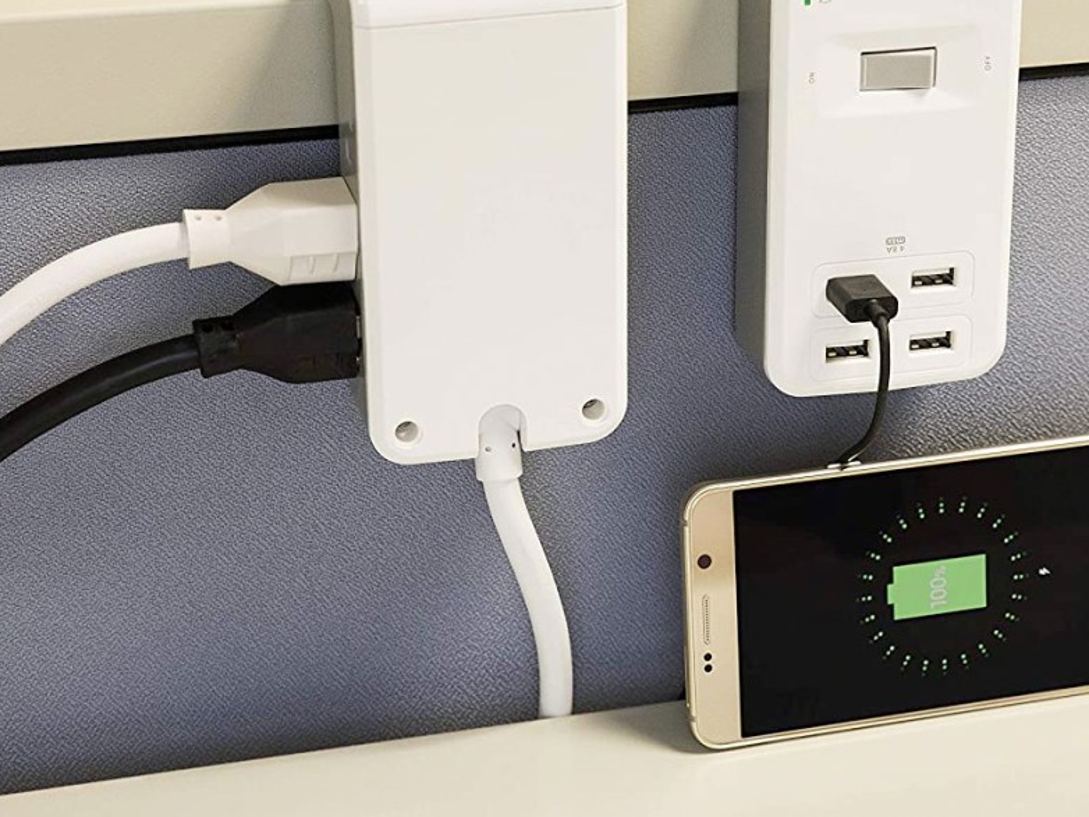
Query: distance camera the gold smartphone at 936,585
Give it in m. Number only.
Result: 0.827
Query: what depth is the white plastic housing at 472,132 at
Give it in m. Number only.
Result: 0.706
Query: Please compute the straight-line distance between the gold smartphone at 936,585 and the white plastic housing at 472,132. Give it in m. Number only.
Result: 0.224
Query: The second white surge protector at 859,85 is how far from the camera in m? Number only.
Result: 0.755
